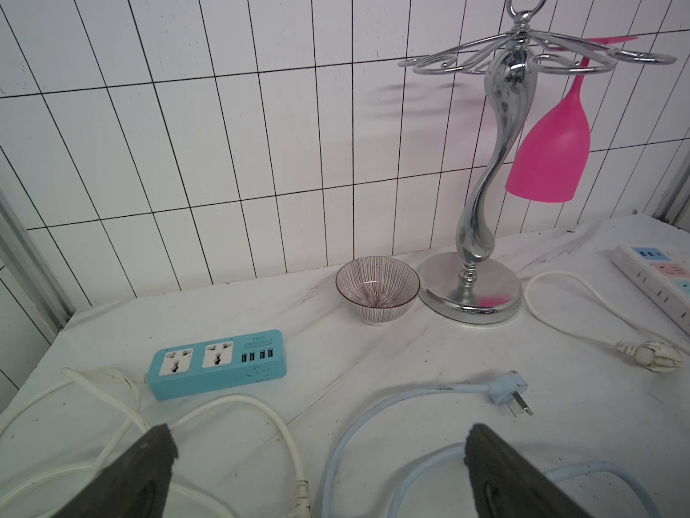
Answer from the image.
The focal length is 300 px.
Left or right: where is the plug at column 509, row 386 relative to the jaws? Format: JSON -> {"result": "right"}
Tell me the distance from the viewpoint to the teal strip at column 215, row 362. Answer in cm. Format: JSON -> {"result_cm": 34.3}
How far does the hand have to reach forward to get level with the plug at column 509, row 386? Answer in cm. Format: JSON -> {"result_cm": 16.6}
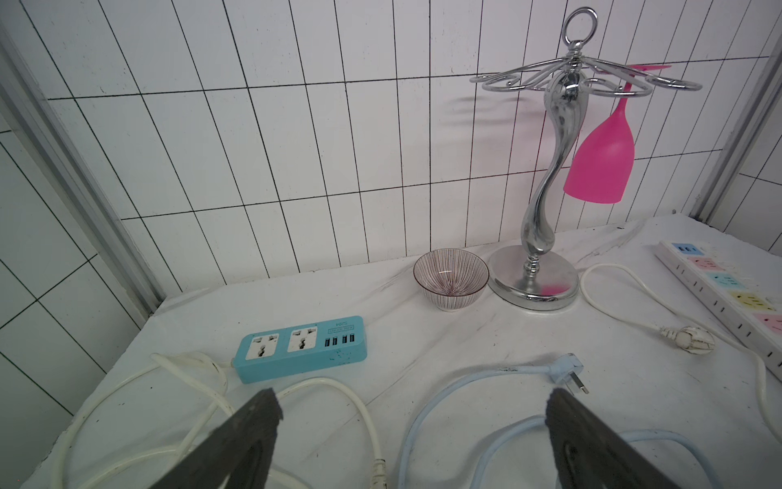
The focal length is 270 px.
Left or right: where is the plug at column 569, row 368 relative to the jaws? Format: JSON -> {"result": "right"}
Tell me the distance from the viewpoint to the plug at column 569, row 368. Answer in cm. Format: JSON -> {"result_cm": 32.6}
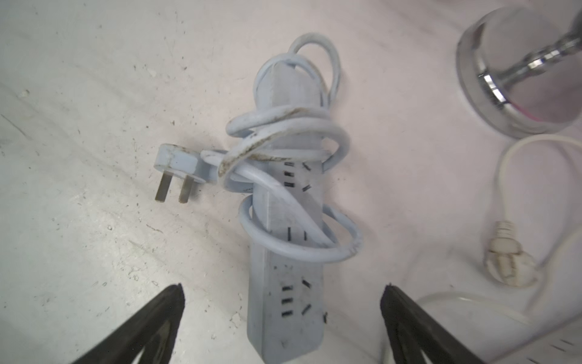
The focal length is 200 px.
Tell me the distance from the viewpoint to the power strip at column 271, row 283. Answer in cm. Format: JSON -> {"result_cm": 11.3}
